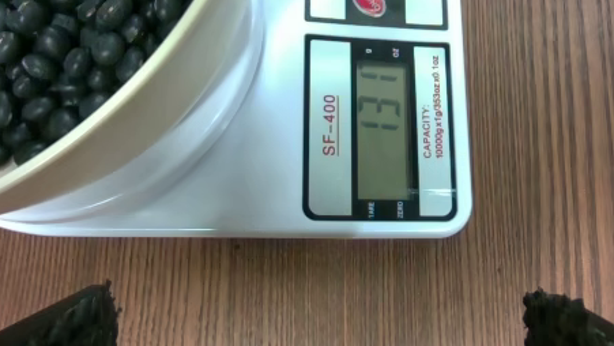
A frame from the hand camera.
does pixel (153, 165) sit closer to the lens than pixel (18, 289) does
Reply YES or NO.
YES

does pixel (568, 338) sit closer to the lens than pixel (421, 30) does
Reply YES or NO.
YES

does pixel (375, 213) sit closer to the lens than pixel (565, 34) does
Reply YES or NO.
YES

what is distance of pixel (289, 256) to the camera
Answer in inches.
I'd estimate 6.8 in.

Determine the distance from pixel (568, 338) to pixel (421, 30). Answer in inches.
The distance is about 4.7 in.

